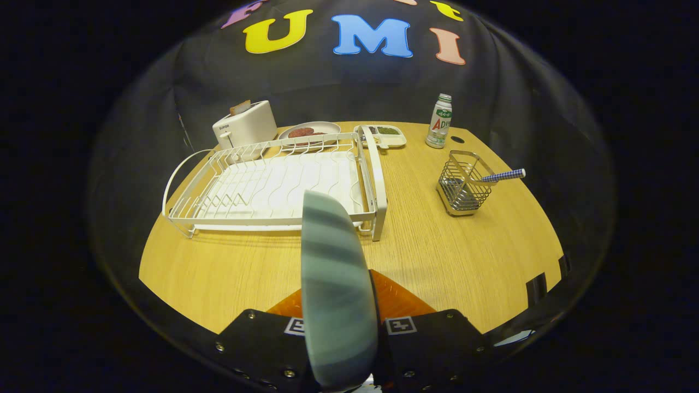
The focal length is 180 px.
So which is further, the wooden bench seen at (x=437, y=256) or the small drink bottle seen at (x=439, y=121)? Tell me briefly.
the small drink bottle

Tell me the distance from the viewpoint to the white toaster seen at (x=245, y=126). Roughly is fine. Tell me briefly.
It's roughly 370 mm from the lens.

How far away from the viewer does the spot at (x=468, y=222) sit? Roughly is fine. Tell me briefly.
The depth is 279 mm.

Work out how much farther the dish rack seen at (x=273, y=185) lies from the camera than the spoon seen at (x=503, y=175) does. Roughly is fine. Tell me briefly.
by 178 mm

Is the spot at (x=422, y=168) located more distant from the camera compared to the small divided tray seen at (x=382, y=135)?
No

